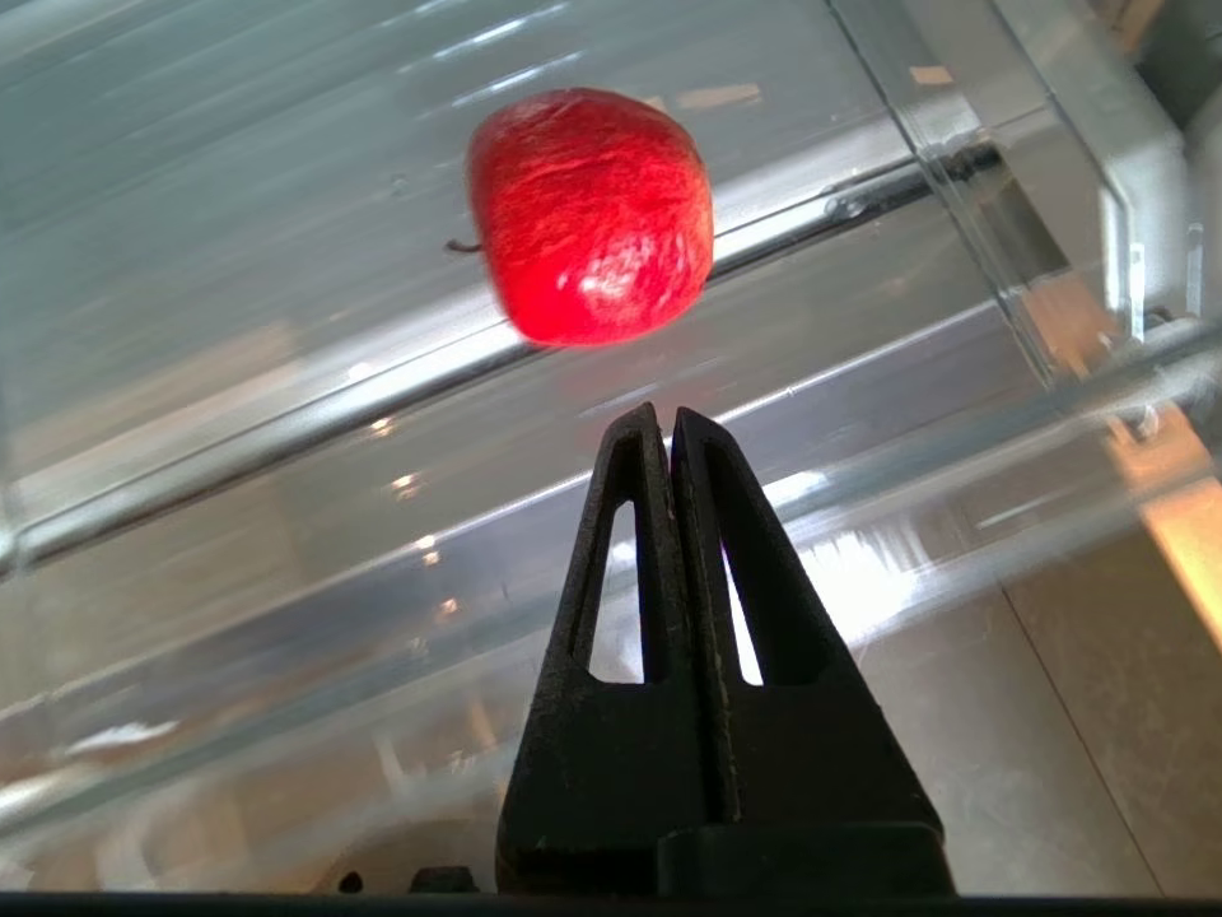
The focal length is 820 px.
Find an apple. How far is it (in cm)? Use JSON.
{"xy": [595, 217], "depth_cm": 23.1}
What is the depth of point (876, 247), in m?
0.35
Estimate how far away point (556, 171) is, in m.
0.23
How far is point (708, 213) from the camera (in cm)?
25.6
